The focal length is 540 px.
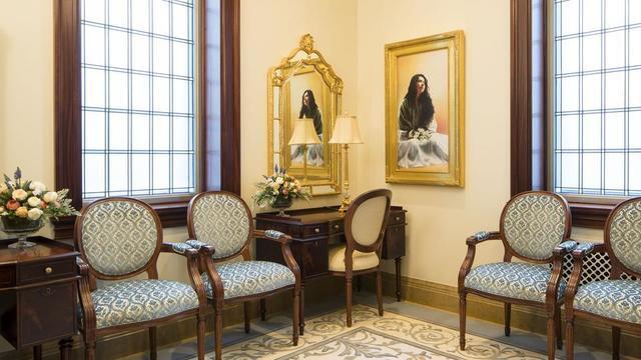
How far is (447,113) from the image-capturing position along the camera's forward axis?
4379 mm

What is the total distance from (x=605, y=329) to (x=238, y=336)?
2.47 m

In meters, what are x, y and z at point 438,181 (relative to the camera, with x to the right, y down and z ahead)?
(0.97, 0.01, 4.43)

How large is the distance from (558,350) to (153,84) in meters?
3.31

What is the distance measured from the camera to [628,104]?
365 centimetres

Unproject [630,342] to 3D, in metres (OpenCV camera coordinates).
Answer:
(1.97, 1.04, 3.44)

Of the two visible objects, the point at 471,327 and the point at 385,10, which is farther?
the point at 385,10

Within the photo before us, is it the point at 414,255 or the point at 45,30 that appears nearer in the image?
the point at 45,30

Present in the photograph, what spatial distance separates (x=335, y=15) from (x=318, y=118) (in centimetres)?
96

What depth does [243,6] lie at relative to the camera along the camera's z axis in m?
4.11

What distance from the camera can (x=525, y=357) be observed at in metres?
3.42

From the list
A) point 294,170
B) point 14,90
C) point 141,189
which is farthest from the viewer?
point 294,170

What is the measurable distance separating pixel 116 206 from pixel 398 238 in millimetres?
2277

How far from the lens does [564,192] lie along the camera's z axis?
13.0 ft

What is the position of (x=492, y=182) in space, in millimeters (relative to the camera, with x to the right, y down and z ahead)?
(1316, 19, 4141)

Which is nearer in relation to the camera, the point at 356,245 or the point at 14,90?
the point at 14,90

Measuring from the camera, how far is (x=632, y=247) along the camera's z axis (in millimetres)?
3230

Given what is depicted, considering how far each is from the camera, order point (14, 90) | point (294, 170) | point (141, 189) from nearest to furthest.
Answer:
point (14, 90) → point (141, 189) → point (294, 170)

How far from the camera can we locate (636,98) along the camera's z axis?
3.61 metres

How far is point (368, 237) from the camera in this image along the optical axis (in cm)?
407

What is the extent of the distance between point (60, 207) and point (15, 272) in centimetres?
48

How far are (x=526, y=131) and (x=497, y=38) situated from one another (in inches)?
29.7

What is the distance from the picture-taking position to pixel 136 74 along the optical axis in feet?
12.4
